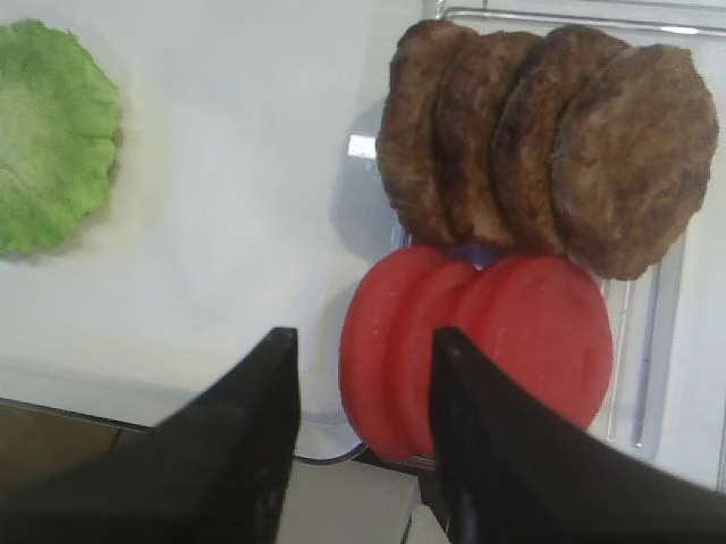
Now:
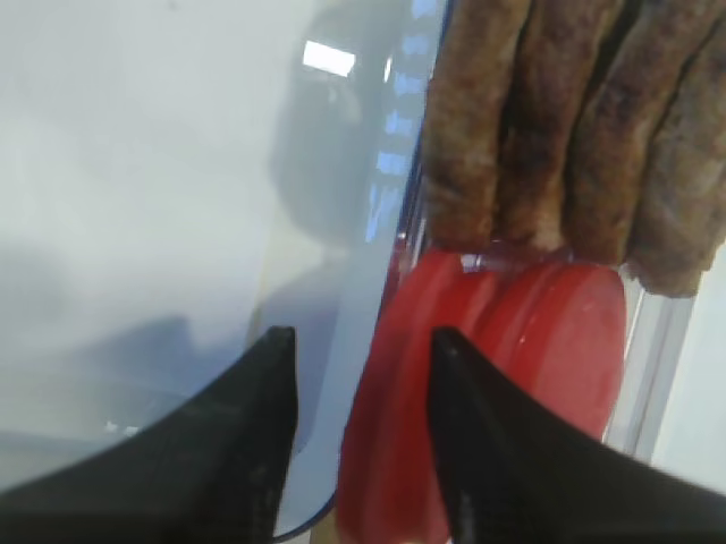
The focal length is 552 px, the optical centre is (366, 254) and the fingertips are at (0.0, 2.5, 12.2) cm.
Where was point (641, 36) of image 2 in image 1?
[516, 96]
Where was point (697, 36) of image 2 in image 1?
[559, 92]
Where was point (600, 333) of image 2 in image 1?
[565, 309]
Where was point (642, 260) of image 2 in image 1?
[574, 247]
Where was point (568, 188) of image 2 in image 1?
[495, 198]
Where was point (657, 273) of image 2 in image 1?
[589, 257]
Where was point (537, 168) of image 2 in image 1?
[457, 182]
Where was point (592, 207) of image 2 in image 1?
[513, 208]
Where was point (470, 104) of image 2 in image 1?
[397, 148]
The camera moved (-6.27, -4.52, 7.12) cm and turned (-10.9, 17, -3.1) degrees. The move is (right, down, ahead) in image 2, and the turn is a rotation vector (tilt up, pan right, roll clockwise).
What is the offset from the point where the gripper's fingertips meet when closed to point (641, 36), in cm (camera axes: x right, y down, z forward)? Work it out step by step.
Same point in image 1: (516, 96)
Lens distortion: small
With the camera's turn undone = (516, 96) rotated by (10.9, -17, 3.1) degrees = (364, -13)
Shift in x = 364 − 641 = -277 px
Pixels from centre = 364 − 366 = -2 px
Depth = (focal length × move right − pixels from centre × move ahead) / shift = (552 × (-6.27) − (-2) × 7.12) / (-277) = (-3461.04 − (-14.24)) / (-277) = -3446.8 / (-277) = 12.4 cm
Right of the camera = (x − centre x) × depth / focal length = (641 − 366) × 12.4 / 552 = 6.2 cm
Down from the camera = (y − centre y) × depth / focal length = (36 − 254) × 12.4 / 552 = -4.9 cm
From the fingertips = (right, down, depth) − fingertips = (6.2, -4.9, 12.4) − (0.0, 2.5, 12.2) = (6.2, -7.4, 0.2) cm
Between the fingers? no
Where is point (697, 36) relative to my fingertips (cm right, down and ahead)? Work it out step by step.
Same point in image 1: (559, 92)
Lens distortion: small
With the camera's turn undone = (559, 92) rotated by (10.9, -17, 3.1) degrees = (406, -10)
Shift in x = 406 − 697 = -291 px
Pixels from centre = 406 − 366 = 40 px
Depth = (focal length × move right − pixels from centre × move ahead) / shift = (552 × (-6.27) − 40 × 7.12) / (-291) = (-3461.04 − 284.8) / (-291) = -3745.84 / (-291) = 12.9 cm
Right of the camera ≈ 7.6 cm
Down from the camera ≈ -5.0 cm
From the fingertips = (right, down, depth) − fingertips = (7.6, -5.0, 12.9) − (0.0, 2.5, 12.2) = (7.6, -7.5, 0.7) cm
Between the fingers? no
